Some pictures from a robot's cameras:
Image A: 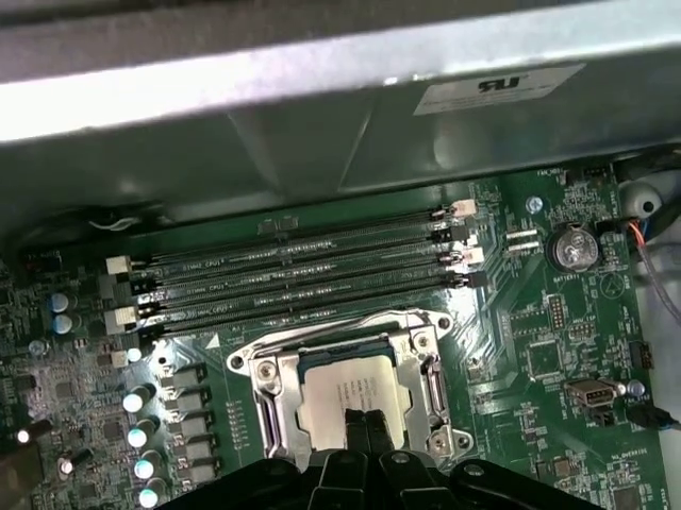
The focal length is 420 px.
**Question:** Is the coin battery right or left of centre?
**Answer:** right

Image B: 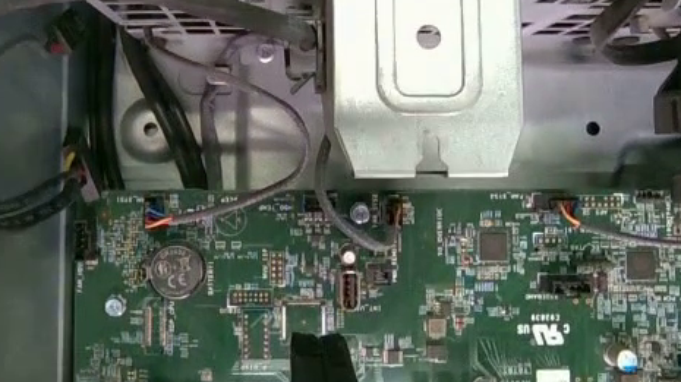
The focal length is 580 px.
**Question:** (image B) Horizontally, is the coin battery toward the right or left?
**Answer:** left

